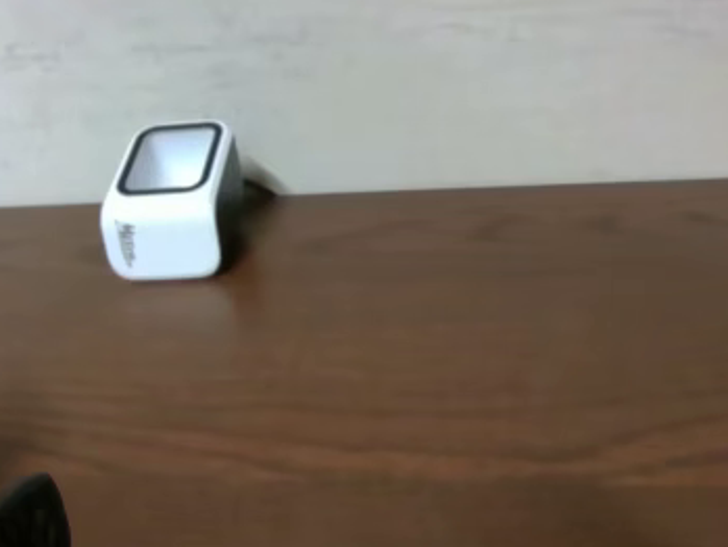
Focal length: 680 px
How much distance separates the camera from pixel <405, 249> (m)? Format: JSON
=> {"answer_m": 0.511}
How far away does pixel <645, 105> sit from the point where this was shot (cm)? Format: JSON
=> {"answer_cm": 54.0}
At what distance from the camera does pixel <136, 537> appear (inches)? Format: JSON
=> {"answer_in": 12.0}
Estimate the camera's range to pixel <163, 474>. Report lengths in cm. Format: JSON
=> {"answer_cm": 33.6}
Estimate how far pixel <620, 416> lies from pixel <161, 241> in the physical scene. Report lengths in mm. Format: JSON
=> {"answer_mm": 330}
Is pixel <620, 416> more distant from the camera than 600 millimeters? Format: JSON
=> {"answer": false}
